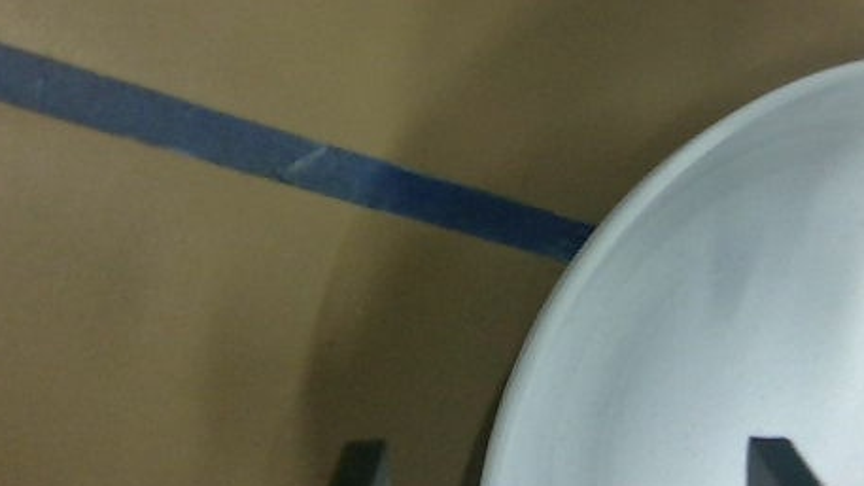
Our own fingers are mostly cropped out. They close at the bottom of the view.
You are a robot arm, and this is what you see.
To get the tool pointing straight at the plate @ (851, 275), which way do I go and by how much, in mm? Reply in plain English.
Answer: The move is 83 millimetres right and 20 millimetres up.
